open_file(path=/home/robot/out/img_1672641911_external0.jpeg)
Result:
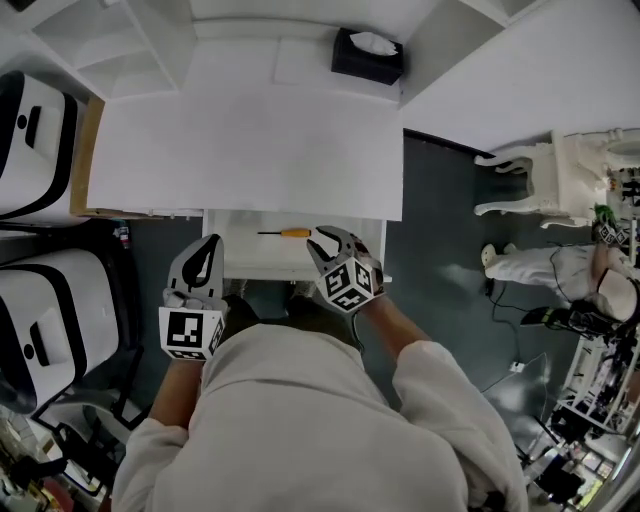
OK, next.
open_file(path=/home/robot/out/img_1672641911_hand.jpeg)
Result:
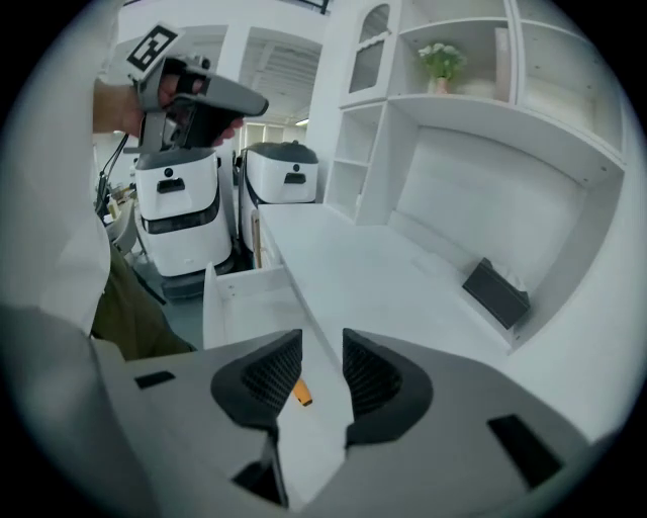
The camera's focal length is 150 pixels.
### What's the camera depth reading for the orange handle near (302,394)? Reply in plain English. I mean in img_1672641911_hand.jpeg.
The distance from the camera to the orange handle near (302,394) is 23.4 cm.

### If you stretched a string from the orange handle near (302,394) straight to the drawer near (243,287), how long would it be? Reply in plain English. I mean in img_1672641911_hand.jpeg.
The straight-line distance between the orange handle near (302,394) and the drawer near (243,287) is 29.8 cm.

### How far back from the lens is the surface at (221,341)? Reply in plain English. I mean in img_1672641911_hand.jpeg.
The image puts the surface at (221,341) at a depth of 25.9 cm.

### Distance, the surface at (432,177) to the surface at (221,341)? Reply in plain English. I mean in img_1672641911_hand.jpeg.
As the crow flies, the surface at (432,177) to the surface at (221,341) is 88.2 cm.

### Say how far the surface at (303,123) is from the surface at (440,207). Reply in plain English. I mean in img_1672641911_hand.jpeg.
Measured point to point, the surface at (303,123) and the surface at (440,207) are 592.8 cm apart.

